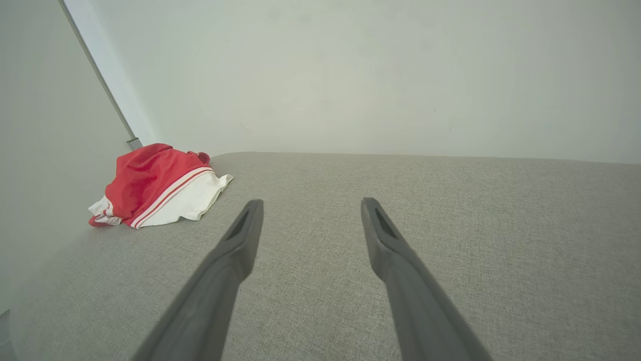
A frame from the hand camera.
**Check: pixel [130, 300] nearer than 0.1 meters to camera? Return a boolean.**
false

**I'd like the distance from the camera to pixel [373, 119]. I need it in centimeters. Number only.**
58.2

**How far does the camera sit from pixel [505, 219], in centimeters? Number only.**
23.3

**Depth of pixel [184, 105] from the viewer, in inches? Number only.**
34.1

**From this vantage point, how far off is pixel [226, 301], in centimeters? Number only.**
7.0

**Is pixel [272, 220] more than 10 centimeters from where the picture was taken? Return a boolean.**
true

